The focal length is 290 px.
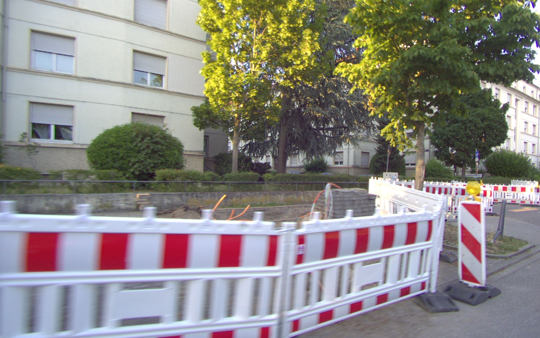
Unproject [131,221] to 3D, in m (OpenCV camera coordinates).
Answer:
(-3.02, 1.09, 6.41)

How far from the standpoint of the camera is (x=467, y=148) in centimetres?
2409

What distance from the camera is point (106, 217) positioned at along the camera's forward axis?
6.84m

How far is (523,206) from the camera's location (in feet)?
46.8

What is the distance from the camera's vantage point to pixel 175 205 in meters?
8.65

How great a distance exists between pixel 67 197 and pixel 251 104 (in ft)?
23.0

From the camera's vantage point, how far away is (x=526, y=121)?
45.8 meters

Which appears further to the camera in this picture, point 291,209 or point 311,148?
point 311,148

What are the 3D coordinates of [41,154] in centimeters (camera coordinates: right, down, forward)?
(-1000, -61, 1298)

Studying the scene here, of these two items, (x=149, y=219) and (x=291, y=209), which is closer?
(x=149, y=219)

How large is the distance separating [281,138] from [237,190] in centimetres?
940

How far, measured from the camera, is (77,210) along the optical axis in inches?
301

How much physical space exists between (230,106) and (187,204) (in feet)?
19.9

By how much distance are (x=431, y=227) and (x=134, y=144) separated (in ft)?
30.2

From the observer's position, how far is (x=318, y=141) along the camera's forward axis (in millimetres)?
16204

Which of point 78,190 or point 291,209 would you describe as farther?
point 291,209

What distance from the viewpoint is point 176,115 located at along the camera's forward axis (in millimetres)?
15797

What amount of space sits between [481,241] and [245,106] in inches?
350

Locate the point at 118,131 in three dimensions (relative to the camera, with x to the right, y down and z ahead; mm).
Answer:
(-5088, -1211, 9928)

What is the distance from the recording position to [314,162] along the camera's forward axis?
35.0 metres

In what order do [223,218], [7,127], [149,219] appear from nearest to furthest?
[149,219]
[223,218]
[7,127]

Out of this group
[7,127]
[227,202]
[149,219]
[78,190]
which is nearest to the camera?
[149,219]

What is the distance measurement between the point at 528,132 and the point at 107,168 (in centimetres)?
6035
